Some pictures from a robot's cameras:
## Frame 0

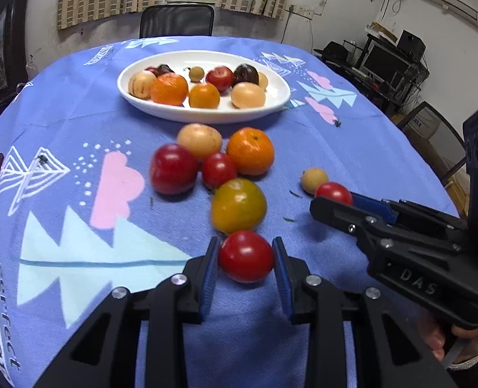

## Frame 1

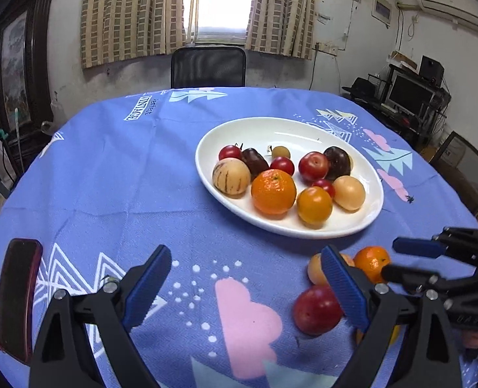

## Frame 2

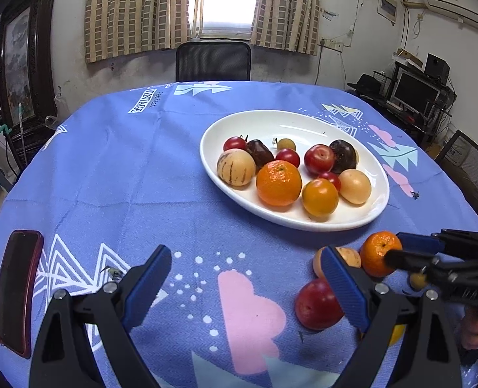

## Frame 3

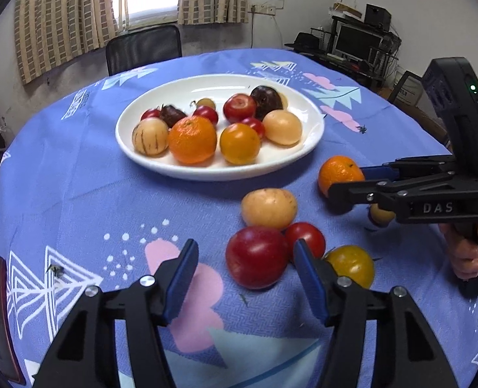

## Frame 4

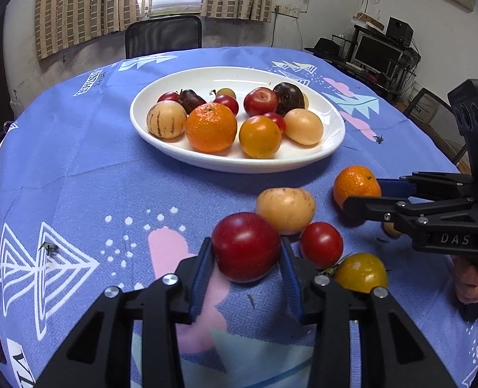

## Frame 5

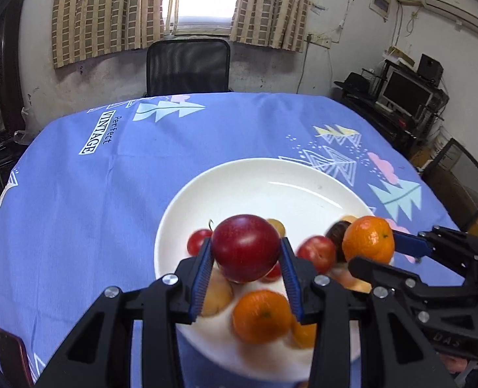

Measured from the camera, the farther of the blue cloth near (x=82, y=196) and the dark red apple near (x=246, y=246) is the blue cloth.
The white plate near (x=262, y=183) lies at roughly 25.9 cm from the camera.
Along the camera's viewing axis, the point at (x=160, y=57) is 76.9 cm out.
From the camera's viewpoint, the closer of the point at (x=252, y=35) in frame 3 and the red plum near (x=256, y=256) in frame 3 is the red plum near (x=256, y=256) in frame 3.
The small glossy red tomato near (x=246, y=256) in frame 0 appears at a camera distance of 10.1 cm.
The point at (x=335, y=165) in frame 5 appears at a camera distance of 33.0 cm.
